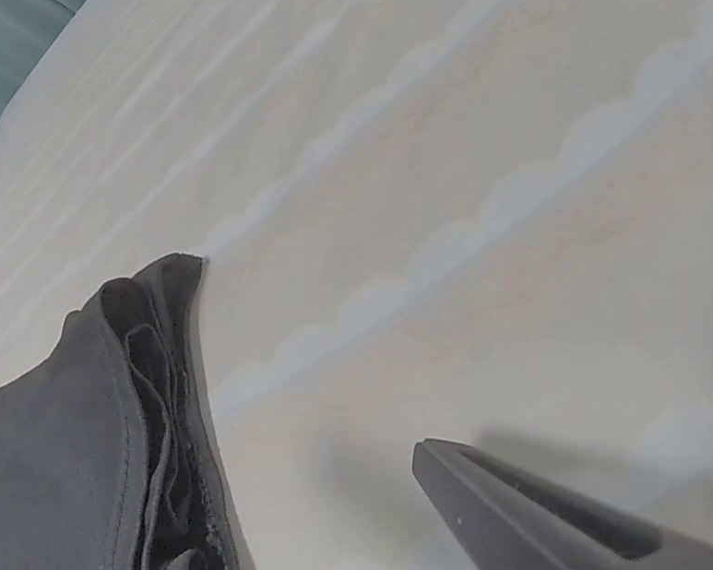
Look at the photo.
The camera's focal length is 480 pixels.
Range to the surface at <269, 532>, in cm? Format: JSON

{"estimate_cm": 14.2}

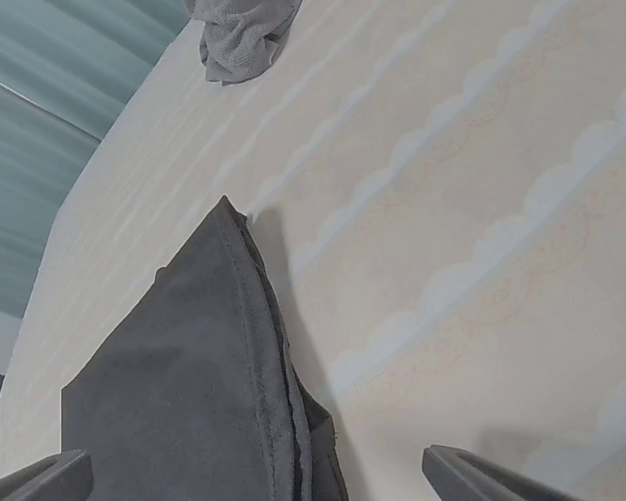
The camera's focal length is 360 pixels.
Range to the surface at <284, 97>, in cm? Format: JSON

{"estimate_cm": 31.6}

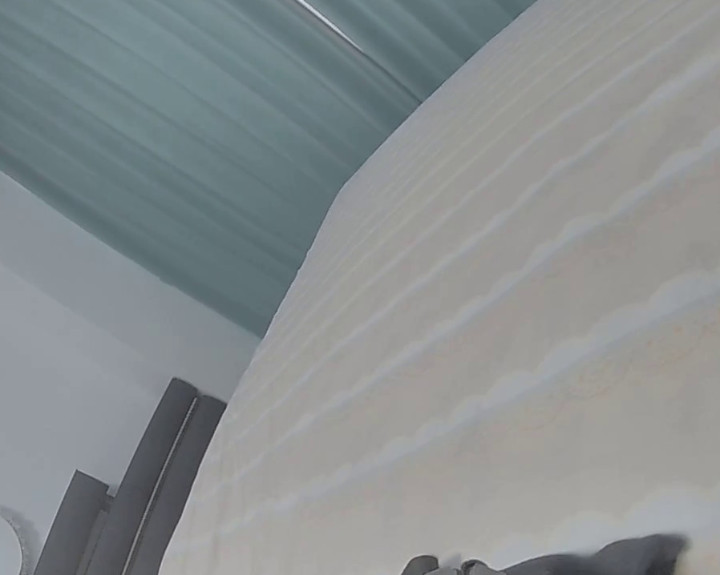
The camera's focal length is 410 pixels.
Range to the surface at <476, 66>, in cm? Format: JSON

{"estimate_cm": 90.6}

